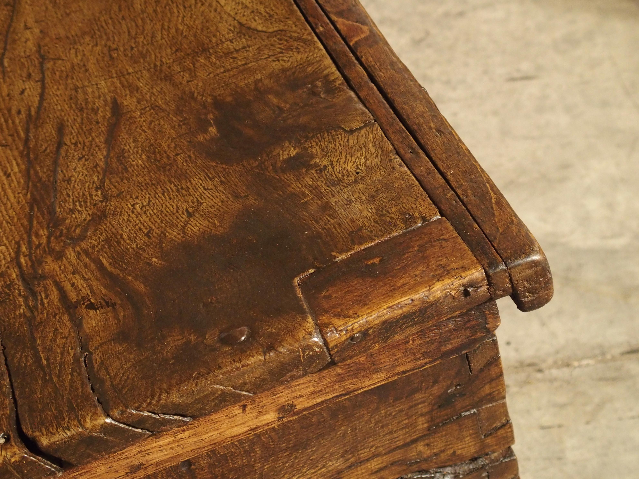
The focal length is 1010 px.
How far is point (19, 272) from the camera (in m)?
0.53
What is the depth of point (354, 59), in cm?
61.1
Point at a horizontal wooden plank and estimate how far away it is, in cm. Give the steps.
Pixel: (393, 288)
Endpoints: (314, 318), (474, 258)
Size in the image = √((474 - 314)² + (318 - 258)²) = 171 px
Real size ≈ 8.5 cm
Depth = focal length × real size / size in the image = 1010 × 8.5 / 171 = 50.2 cm
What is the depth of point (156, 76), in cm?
61.5
